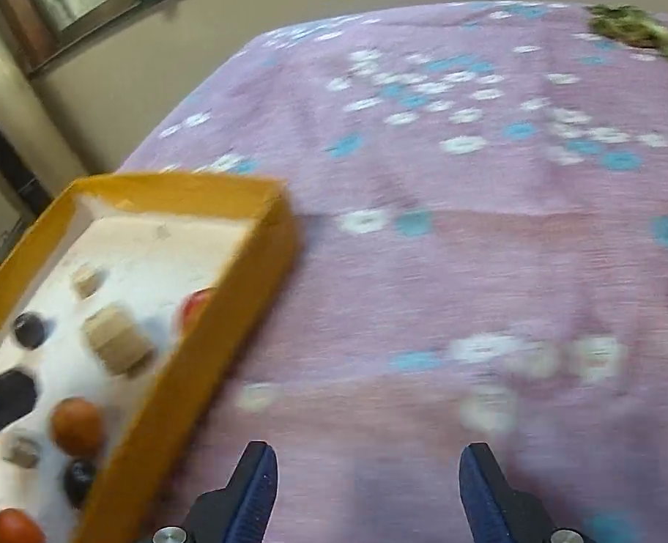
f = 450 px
Q: Say whether pixel x=314, y=154 sits closer to the lens than pixel x=234, y=429 does.
A: Yes
B: No
A: B: No
Q: Range to pixel x=595, y=206?
A: 56 mm
B: 87 mm
C: 134 mm
D: 208 mm
A: D: 208 mm
Q: which one closer to camera, pixel x=201, y=196 or pixel x=264, y=382?
A: pixel x=201, y=196
B: pixel x=264, y=382
A: B: pixel x=264, y=382
Q: Say whether pixel x=200, y=246 is located less than 200 mm from the camera that shot this.
A: No
B: Yes
A: A: No
